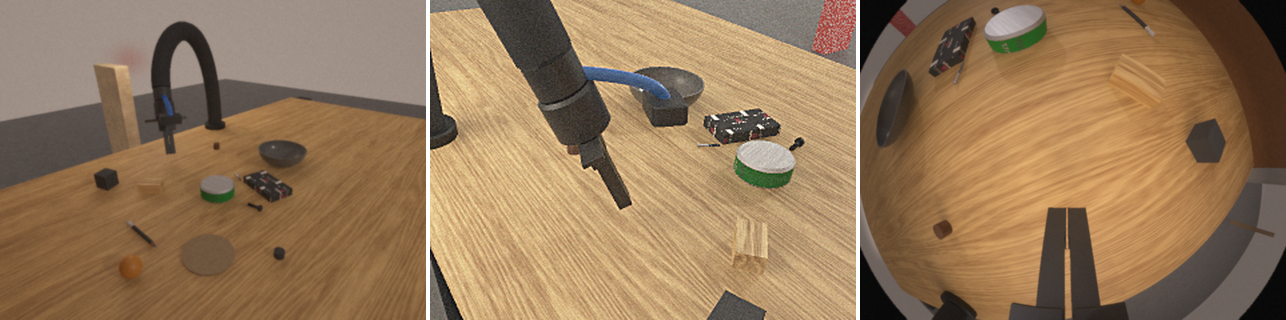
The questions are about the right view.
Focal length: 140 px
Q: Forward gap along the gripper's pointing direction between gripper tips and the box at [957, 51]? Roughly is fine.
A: Ignoring sideways offset, the box at [957, 51] is ahead of the fingertips along the gripper's axis by 9 centimeters.
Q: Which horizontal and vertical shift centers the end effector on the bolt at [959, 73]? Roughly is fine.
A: Lining the jaws up with the bolt at [959, 73] requires a translation of 15 centimeters to the left and 14 centimeters up.
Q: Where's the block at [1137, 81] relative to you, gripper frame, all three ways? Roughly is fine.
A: Along the gripper's own axes, the block at [1137, 81] is offset from the fingertips by 7 centimeters to the right, 11 centimeters up and 6 centimeters forward.
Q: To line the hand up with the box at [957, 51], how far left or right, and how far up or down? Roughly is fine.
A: The in-plane displacement between the gripper axis and the box at [957, 51] amounts to 16 centimeters to the left and 18 centimeters up.
